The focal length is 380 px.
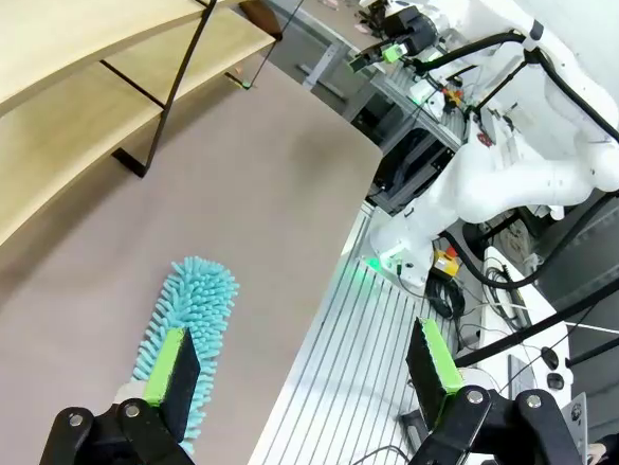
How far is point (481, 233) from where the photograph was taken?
298.0cm

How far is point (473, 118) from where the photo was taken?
214.5 centimetres

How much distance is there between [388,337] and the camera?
946 millimetres

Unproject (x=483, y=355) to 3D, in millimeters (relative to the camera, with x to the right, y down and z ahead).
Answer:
(322, 226, 639)

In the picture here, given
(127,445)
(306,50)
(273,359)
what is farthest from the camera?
(306,50)

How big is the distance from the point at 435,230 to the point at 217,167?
56.8cm

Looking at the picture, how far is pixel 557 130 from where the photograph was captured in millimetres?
2694

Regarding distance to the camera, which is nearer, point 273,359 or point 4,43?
point 4,43

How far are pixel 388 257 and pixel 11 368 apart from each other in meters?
0.912

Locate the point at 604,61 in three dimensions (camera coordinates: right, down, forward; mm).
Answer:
(2648, -1534, 2458)

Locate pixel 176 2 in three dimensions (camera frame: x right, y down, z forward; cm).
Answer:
(-15.3, -26.6, 37.0)

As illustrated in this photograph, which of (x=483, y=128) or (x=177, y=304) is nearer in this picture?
(x=177, y=304)

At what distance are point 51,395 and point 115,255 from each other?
0.236 m

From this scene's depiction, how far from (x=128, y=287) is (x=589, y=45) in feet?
12.331

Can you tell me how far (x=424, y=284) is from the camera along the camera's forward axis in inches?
43.03

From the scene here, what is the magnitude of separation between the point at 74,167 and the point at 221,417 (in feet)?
1.289

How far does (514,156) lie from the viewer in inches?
77.55

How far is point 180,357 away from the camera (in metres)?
0.118

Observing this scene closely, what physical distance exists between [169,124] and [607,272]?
3301mm

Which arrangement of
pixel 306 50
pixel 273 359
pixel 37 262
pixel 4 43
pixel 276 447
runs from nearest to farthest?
1. pixel 4 43
2. pixel 37 262
3. pixel 273 359
4. pixel 276 447
5. pixel 306 50

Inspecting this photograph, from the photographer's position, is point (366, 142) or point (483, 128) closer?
point (366, 142)

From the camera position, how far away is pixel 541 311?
1.242 metres

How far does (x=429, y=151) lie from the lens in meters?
2.538
